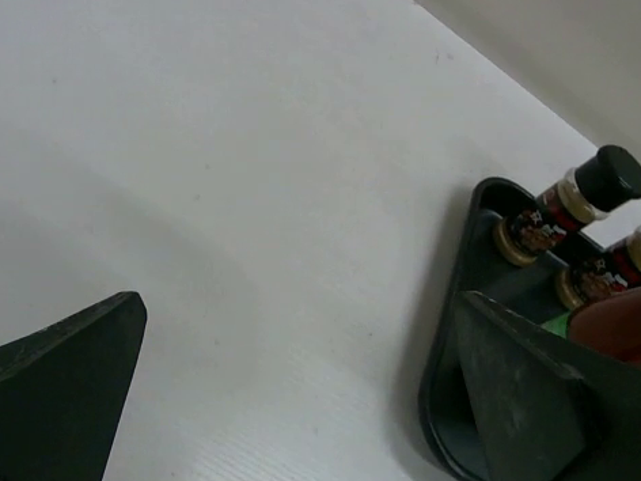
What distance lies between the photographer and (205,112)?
1.115 feet

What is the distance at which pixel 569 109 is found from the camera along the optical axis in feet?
1.906

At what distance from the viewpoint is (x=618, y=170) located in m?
0.334

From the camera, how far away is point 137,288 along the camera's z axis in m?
0.263

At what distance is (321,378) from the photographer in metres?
0.286

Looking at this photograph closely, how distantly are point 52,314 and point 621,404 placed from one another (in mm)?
235

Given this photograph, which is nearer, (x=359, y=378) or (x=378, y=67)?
(x=359, y=378)

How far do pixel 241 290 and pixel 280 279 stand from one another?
2.6 centimetres

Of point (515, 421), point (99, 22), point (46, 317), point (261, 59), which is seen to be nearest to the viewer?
point (515, 421)

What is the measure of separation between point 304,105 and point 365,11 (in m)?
0.161

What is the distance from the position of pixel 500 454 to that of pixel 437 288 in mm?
249

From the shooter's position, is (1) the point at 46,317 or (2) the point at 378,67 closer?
(1) the point at 46,317

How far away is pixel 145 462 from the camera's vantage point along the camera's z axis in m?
0.227

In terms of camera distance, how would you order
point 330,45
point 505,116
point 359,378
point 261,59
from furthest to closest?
point 505,116 > point 330,45 > point 261,59 > point 359,378

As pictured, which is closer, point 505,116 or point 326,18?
point 326,18

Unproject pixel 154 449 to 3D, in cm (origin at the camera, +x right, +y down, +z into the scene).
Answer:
(-7.4, 9.2, 23.1)

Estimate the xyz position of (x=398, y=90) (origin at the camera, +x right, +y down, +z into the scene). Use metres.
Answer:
(0.066, -0.127, 0.450)

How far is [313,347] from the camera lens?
29.3 cm

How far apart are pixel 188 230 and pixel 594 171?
25.7 cm

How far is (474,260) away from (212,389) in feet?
0.722

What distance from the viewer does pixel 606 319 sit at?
256 millimetres

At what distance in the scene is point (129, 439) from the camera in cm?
22.8

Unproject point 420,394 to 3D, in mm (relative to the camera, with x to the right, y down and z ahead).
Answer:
(56, 86, 294)
